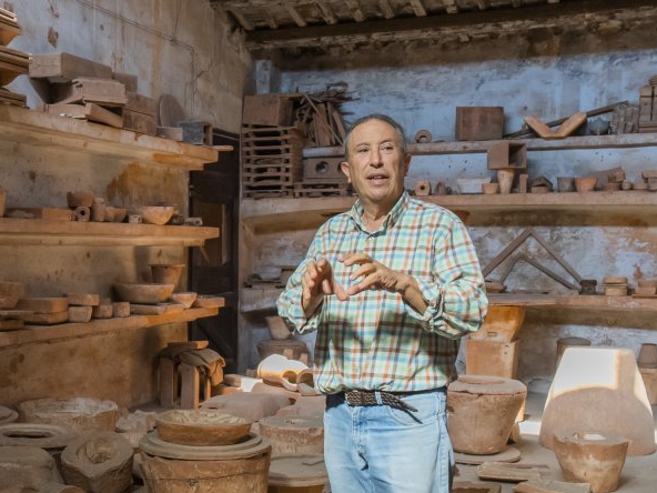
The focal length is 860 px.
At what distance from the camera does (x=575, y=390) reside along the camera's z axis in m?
7.43

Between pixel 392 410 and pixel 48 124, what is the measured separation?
13.8 ft

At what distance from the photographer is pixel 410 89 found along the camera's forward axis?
1182 cm

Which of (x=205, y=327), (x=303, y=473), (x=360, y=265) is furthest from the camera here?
(x=205, y=327)

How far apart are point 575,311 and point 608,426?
3.83 meters

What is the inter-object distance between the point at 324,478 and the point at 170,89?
5272 mm

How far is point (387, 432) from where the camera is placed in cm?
294

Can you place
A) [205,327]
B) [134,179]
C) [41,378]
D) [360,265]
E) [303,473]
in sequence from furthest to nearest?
1. [205,327]
2. [134,179]
3. [41,378]
4. [303,473]
5. [360,265]

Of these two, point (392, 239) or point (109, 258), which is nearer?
point (392, 239)

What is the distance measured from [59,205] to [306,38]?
499 centimetres

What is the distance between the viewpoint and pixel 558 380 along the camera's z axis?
7.59 metres

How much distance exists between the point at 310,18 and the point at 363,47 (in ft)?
3.93

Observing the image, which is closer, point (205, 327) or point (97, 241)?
point (97, 241)

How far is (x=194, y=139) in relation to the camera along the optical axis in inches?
327

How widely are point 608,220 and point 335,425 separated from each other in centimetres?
880

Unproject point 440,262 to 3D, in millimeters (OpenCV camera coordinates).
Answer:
(371, 53, 2989)

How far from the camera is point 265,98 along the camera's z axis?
10936 mm

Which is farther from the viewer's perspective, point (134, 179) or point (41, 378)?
point (134, 179)

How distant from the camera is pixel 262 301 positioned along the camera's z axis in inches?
433

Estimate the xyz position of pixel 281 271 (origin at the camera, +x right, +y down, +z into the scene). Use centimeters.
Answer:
(-63, 33, 1131)

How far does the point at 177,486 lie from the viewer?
168 inches

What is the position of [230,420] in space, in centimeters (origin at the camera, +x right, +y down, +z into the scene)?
(-52, 92, 456)

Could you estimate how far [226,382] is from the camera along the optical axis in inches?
343
